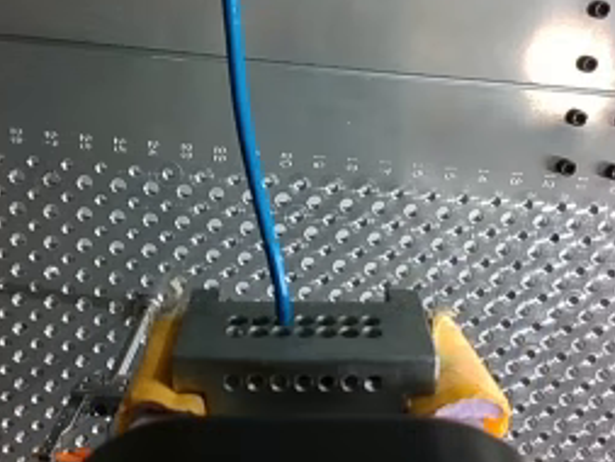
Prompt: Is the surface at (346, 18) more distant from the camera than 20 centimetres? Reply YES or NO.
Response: YES

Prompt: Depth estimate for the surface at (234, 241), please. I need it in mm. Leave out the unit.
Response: 456

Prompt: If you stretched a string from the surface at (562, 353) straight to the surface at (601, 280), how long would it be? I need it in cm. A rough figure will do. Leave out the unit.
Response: 5

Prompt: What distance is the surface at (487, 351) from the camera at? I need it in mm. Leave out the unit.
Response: 481

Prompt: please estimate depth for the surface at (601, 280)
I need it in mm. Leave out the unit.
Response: 468

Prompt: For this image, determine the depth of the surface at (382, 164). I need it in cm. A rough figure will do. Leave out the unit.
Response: 44

